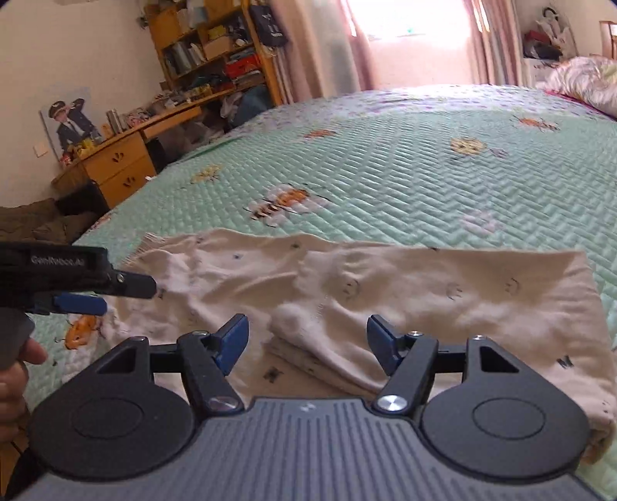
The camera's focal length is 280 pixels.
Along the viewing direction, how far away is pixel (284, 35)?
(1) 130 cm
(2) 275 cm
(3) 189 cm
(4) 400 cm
3
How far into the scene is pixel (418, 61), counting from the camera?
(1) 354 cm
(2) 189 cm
2
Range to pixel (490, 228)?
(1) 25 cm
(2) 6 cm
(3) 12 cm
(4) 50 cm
1
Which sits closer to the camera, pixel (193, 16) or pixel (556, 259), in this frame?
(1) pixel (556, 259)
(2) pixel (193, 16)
1
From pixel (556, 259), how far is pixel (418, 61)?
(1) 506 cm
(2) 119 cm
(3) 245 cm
3
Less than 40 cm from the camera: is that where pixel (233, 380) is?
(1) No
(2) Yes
2
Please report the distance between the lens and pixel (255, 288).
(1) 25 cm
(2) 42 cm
1
